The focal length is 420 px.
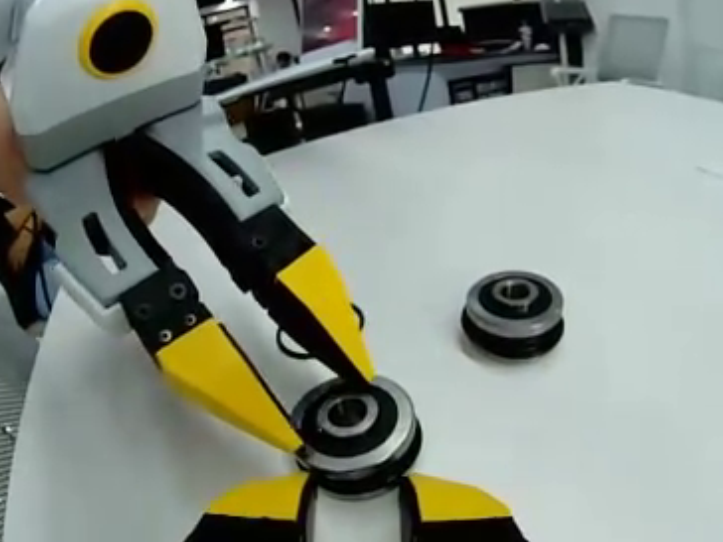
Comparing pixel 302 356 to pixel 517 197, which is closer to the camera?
pixel 302 356

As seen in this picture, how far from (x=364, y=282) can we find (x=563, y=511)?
0.518ft

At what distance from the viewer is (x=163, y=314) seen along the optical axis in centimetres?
11.3

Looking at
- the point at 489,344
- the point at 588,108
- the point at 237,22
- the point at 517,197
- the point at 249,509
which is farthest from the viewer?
the point at 237,22

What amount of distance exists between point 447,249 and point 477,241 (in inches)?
0.78

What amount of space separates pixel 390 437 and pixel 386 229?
0.186 meters

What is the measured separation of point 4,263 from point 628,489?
1456 mm

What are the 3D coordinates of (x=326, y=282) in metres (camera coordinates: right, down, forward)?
(-0.011, 0.004, 0.137)

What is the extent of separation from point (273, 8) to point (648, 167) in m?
5.378

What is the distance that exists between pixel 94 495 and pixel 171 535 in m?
0.044

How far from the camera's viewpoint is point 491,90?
2040 millimetres

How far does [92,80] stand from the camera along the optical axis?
0.104 meters

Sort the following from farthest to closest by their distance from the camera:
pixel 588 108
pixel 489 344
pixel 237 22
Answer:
1. pixel 237 22
2. pixel 588 108
3. pixel 489 344

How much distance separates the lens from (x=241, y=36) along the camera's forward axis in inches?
172.73

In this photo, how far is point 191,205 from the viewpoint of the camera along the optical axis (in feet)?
0.491

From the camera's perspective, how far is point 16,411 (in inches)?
7.74

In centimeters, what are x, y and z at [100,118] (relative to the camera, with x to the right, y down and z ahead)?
(-8.9, -5.2, 11.7)

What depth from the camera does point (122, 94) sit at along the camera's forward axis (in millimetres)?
116

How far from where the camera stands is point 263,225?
140 millimetres

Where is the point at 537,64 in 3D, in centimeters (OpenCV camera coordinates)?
(100.8, -118.0, 205.2)

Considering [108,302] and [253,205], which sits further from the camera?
[253,205]

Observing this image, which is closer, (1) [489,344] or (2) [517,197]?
(1) [489,344]

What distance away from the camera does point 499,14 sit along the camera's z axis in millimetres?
2638
